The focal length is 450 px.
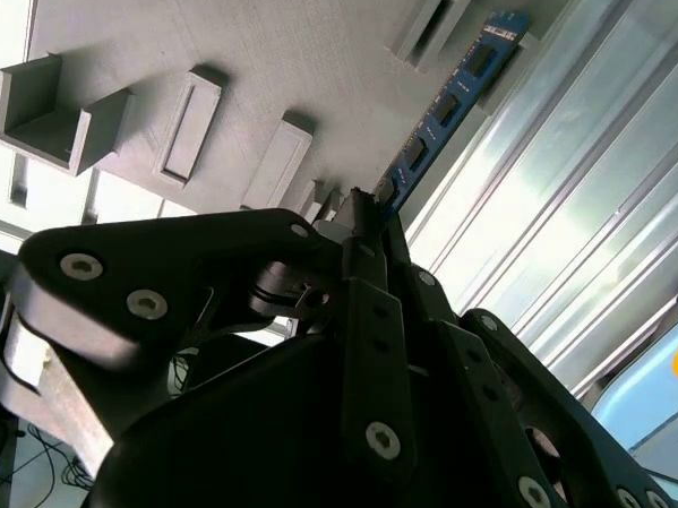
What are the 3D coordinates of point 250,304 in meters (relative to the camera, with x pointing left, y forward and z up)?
(0.021, 0.109, -0.012)

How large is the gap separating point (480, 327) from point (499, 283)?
0.177 meters

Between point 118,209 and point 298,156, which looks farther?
point 118,209

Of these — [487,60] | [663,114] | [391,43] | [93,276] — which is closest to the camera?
[93,276]

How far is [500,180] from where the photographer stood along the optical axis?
0.809ft

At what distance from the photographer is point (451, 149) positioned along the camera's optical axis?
0.231 metres

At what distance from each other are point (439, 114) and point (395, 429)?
0.121 meters

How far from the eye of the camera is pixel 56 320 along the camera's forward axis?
0.231 ft

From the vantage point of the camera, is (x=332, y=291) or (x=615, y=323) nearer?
(x=332, y=291)

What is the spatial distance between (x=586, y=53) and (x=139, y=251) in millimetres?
223

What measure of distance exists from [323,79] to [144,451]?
0.627 ft

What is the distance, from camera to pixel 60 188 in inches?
9.91

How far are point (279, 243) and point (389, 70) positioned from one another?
5.54 inches

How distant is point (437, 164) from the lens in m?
0.236

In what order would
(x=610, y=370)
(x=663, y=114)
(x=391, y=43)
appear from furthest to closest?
1. (x=610, y=370)
2. (x=663, y=114)
3. (x=391, y=43)

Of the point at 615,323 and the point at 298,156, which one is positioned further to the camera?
the point at 615,323

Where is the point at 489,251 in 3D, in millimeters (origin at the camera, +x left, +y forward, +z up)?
(-91, 271, 1)

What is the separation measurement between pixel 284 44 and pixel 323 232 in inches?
4.63

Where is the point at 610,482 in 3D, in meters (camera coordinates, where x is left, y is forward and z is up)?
(-0.050, 0.082, -0.042)

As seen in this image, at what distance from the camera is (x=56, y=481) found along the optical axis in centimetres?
162.3

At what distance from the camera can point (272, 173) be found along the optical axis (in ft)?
0.749

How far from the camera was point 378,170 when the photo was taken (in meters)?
0.238

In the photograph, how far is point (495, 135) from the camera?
0.233 meters
